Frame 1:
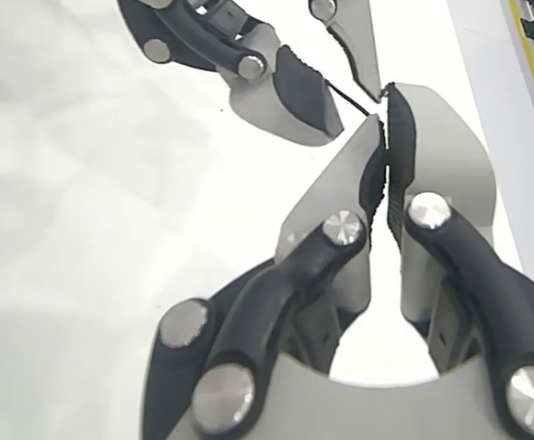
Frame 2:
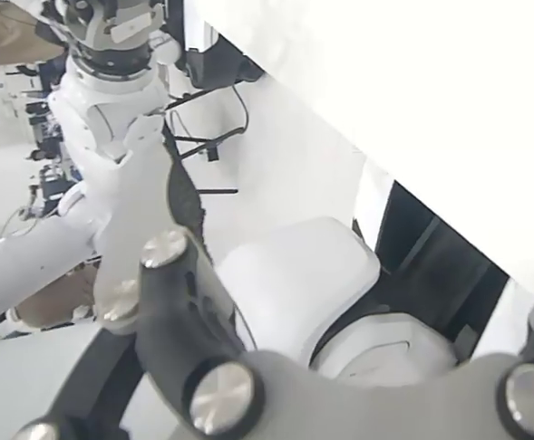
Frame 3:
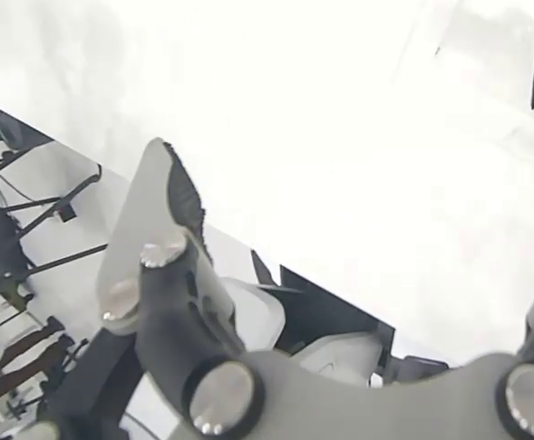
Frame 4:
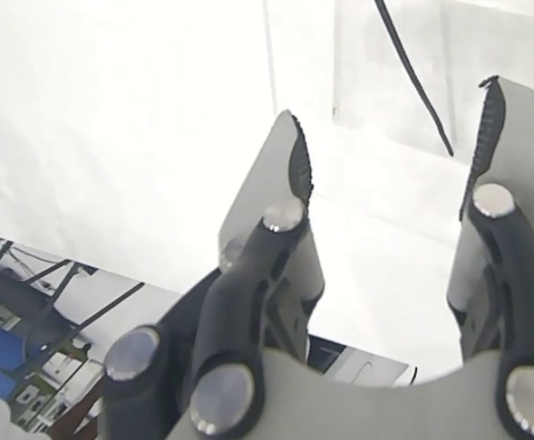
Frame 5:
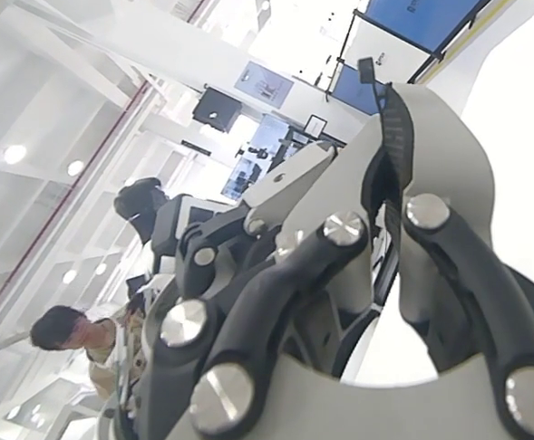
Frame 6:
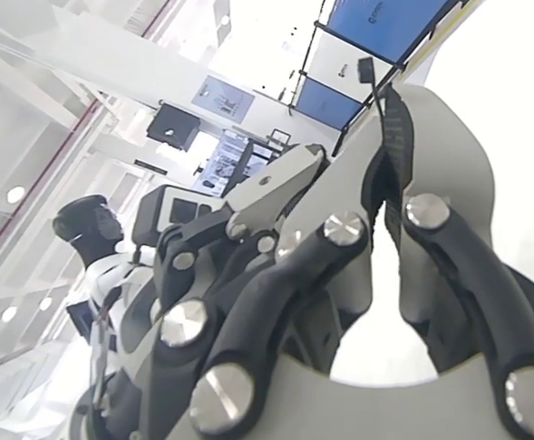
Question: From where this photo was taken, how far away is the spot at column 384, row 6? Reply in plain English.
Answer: From the viewpoint of this photo, the spot at column 384, row 6 is 3205 mm away.

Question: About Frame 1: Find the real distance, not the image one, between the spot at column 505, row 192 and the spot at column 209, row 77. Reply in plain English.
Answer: Taking depth into account, the spot at column 505, row 192 and the spot at column 209, row 77 are 1666 mm apart.

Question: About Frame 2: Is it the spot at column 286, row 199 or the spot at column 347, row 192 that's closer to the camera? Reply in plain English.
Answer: Comparing the spot at column 286, row 199 and the spot at column 347, row 192, the smaller distance from the camera belongs to the spot at column 347, row 192.

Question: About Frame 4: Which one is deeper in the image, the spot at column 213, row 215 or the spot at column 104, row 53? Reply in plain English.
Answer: Of the spot at column 104, row 53 and the spot at column 213, row 215, the more distant from the viewpoint is the spot at column 213, row 215.

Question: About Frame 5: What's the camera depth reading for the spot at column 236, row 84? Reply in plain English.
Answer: The camera depth at the spot at column 236, row 84 is 5385 mm.

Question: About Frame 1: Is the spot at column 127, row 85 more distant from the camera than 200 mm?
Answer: yes

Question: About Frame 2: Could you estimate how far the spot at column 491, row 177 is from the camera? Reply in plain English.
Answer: The distance between the camera and the spot at column 491, row 177 comes out to 263 mm.

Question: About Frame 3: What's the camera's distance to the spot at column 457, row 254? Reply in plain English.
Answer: The camera depth at the spot at column 457, row 254 is 254 mm.

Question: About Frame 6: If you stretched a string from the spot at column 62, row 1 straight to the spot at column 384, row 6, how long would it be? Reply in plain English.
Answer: The vector from the spot at column 62, row 1 to the spot at column 384, row 6 has a length of 4879 mm.

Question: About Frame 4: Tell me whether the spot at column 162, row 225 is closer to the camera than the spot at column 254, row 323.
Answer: no

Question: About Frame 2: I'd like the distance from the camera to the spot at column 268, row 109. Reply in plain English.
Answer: The spot at column 268, row 109 appears at a camera distance of 2377 mm.

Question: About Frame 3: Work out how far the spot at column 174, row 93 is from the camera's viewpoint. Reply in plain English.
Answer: The camera is separated from the spot at column 174, row 93 by 383 mm.

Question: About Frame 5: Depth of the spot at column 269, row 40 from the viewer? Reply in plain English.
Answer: The spot at column 269, row 40 is at a depth of 7424 mm.

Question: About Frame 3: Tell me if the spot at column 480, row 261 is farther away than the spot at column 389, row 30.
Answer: yes

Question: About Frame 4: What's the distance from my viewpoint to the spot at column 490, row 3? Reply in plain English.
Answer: The distance from the camera to the spot at column 490, row 3 is 111 mm.

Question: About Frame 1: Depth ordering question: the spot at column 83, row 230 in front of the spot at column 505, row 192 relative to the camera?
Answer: yes

